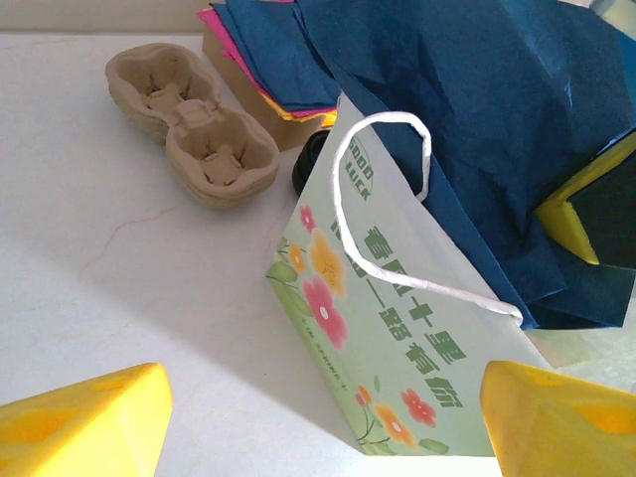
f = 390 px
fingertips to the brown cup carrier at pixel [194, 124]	14.8 inches.
